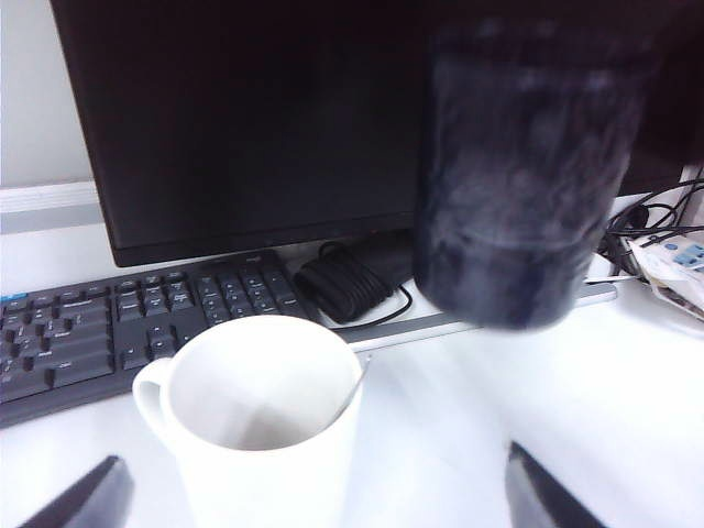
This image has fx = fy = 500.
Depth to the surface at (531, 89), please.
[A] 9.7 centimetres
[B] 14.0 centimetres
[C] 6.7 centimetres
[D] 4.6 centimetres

[B]

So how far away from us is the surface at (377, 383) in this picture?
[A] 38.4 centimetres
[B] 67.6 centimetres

[A]

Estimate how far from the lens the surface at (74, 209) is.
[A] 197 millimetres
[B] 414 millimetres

[B]

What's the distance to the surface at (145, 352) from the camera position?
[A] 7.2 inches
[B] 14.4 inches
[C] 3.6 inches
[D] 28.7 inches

[B]

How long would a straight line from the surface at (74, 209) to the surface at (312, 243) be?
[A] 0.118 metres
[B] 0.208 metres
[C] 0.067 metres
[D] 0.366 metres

[B]

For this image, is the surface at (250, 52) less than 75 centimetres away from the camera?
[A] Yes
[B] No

[A]

